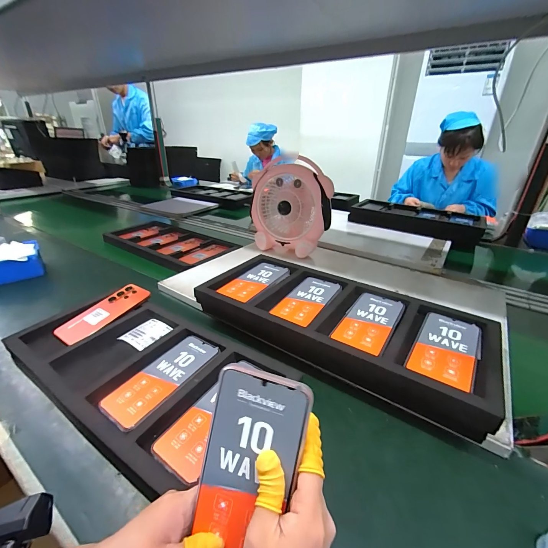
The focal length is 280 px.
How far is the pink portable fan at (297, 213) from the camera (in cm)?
85.2
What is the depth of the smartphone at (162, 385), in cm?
43.6
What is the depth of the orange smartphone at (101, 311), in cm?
57.8
